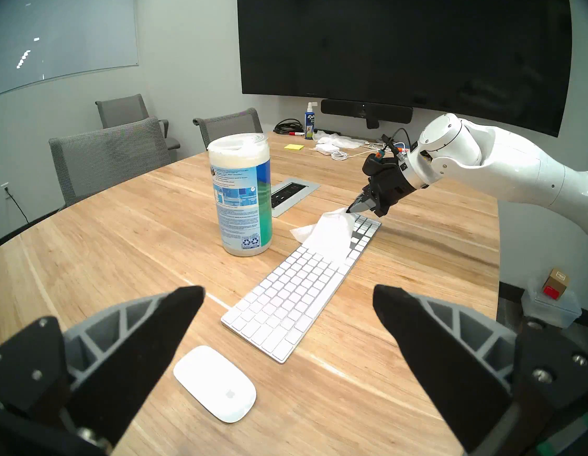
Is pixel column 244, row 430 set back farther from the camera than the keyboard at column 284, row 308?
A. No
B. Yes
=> A
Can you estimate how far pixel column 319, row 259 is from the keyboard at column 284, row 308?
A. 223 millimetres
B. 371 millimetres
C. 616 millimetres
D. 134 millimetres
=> D
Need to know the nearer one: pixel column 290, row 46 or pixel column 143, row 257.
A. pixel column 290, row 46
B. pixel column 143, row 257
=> B
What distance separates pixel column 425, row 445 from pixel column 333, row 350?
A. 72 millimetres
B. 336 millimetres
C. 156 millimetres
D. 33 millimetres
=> C
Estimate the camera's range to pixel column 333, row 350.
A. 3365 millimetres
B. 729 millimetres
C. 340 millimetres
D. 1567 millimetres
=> C
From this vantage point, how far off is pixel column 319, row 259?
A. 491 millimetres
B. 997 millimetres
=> A
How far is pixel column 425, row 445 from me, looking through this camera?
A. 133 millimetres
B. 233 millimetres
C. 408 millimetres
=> B
